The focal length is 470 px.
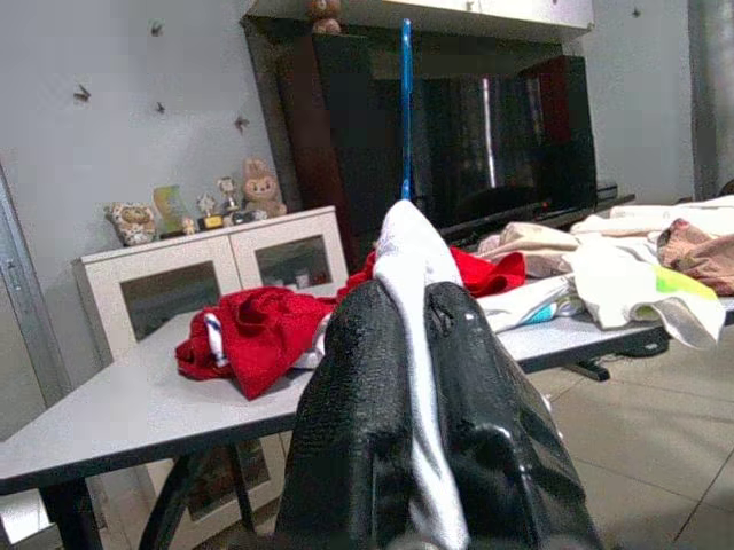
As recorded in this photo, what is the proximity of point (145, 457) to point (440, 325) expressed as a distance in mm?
461

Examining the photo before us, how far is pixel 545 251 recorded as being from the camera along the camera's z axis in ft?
2.521

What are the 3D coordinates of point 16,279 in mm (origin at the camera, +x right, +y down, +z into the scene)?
(-1131, 16, 1443)

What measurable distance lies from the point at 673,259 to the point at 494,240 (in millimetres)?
402

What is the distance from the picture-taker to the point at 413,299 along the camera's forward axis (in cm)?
7.7

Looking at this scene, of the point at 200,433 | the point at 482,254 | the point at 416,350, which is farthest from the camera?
the point at 482,254

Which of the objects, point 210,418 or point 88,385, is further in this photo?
point 88,385

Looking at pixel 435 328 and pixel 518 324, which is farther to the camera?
pixel 518 324

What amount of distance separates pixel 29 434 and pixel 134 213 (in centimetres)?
119.9

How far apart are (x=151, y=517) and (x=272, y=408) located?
268mm

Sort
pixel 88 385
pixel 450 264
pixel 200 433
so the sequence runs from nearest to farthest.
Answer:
pixel 450 264
pixel 200 433
pixel 88 385

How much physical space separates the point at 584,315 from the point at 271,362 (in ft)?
1.215

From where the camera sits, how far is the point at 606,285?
52.1cm

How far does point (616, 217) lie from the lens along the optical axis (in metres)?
0.903

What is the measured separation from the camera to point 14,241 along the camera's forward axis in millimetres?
1431

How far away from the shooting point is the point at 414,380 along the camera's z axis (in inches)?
2.80

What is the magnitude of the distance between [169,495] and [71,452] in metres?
0.172

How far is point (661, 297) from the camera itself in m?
0.517

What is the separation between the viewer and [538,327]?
0.541 m

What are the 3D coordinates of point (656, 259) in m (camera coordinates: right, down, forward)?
(0.378, -0.019, 0.619)

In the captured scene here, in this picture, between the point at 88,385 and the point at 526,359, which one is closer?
the point at 526,359

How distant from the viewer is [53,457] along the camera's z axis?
0.435 meters

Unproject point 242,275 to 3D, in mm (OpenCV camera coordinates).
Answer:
(-402, 5, 1406)
